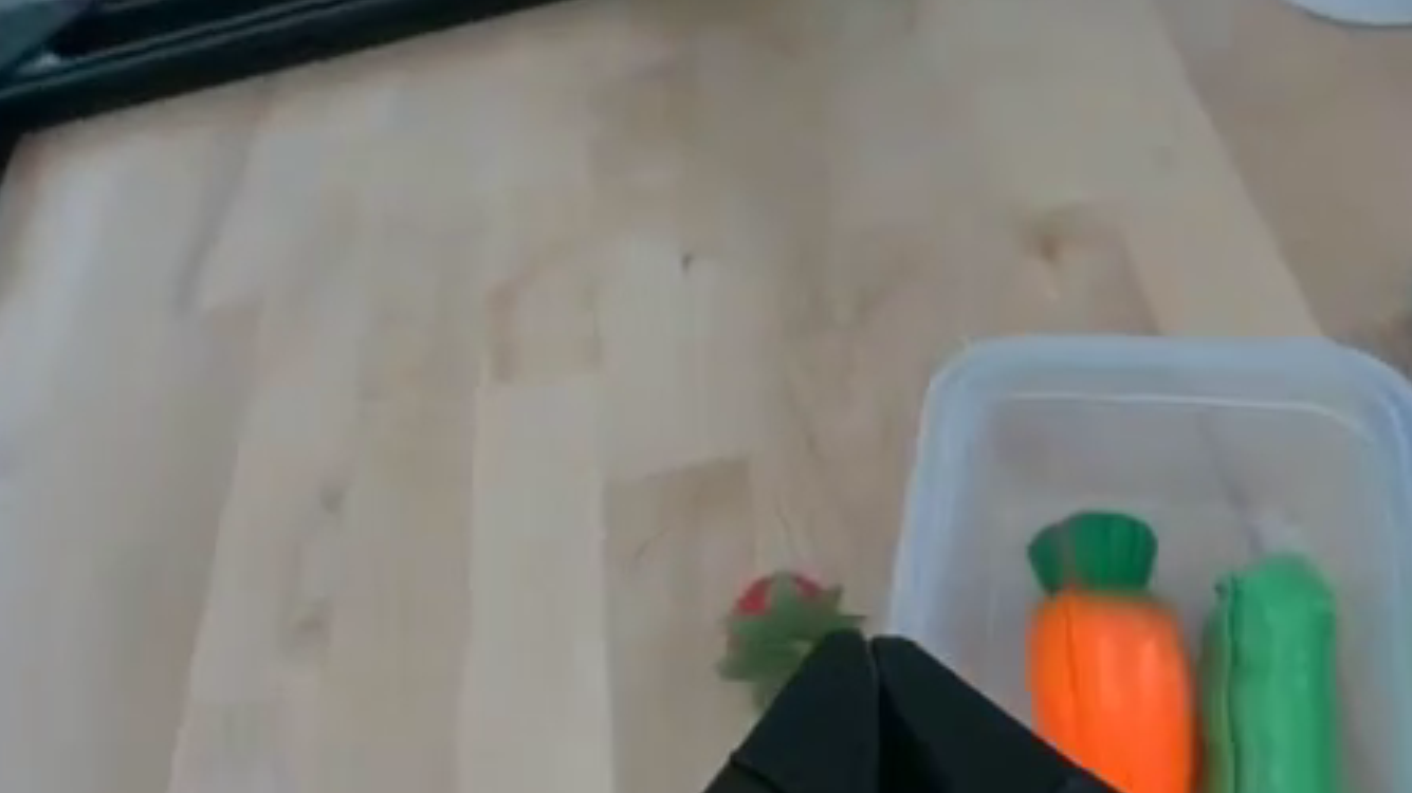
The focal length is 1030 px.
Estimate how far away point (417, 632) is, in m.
0.324
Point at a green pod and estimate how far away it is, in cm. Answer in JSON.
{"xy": [1280, 715], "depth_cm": 23.5}
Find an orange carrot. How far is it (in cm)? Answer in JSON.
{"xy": [1112, 670], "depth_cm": 23.7}
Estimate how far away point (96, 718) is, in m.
0.328
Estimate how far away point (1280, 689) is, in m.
0.238
